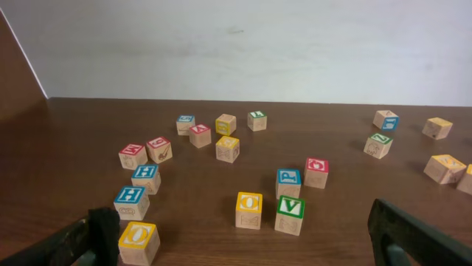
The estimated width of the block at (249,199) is 2.9 centimeters.
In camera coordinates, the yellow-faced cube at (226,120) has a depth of 46.9 centimeters.
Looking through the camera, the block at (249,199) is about 29.2 centimeters away.
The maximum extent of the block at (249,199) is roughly 4.1 centimeters.
